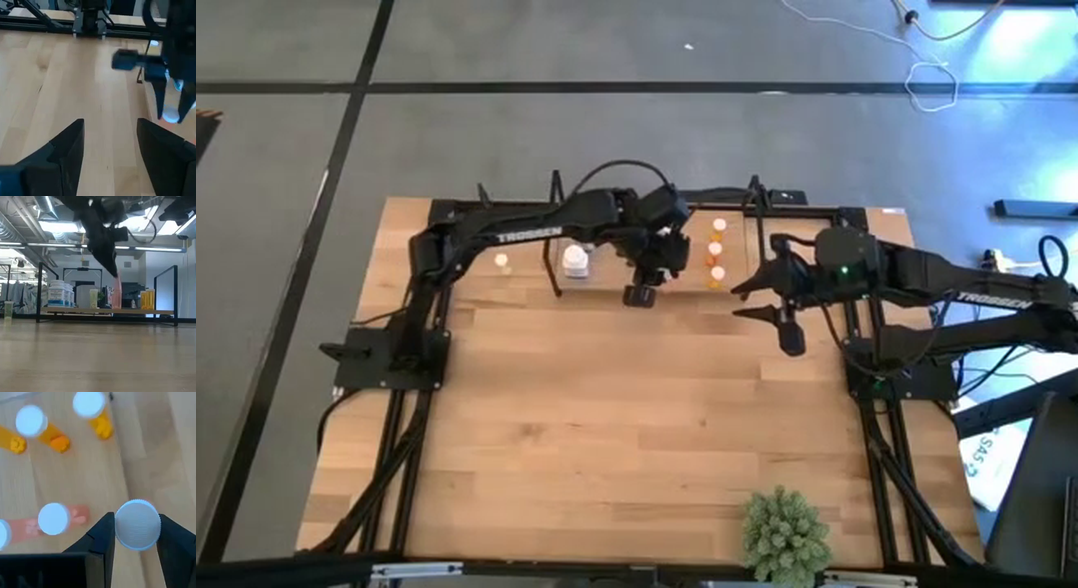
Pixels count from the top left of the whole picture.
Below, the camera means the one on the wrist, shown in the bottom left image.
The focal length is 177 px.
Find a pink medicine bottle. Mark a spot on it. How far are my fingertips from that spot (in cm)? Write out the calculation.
Where the fingertips would meet: pixel (138, 522), depth ≈ 11.0 cm
Pink medicine bottle: pixel (136, 524), depth ≈ 10.0 cm
Forward = object depth - fingertip depth = 10.0 - 11.0 = -1.0 cm
Right of the fingertips ≈ -0.2 cm
Down from the fingertips ≈ 0.0 cm
Straight-line distance = √(forward² + right² + down²) = √((-1.0)² + (-0.2)² + 0.0²) = 1.0 cm
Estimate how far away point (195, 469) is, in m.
0.243
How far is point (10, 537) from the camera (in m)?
0.158
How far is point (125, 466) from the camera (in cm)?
25.9
